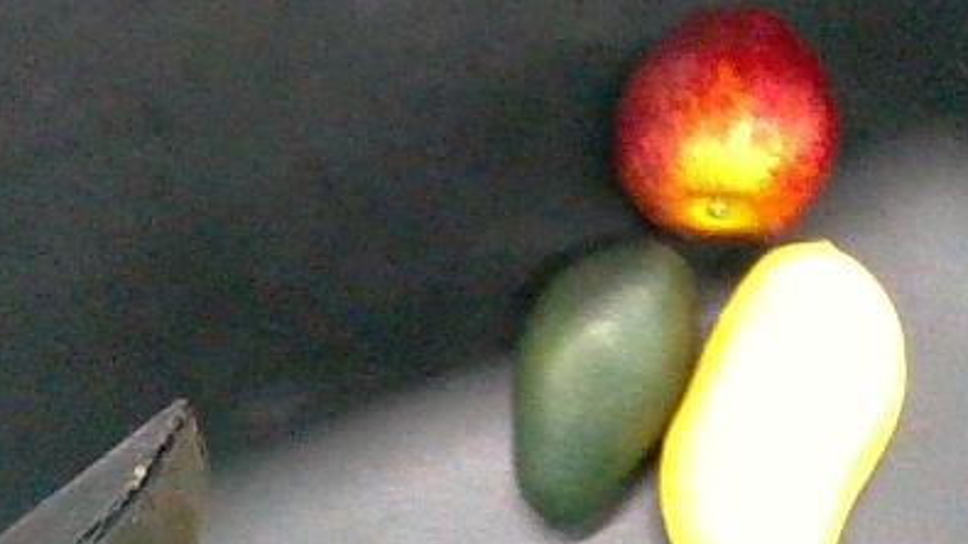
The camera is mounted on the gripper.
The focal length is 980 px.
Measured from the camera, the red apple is 32 cm away.
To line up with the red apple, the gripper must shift right.
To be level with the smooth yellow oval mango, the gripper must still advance 16 cm.
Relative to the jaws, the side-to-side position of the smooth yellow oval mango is 8 cm right.
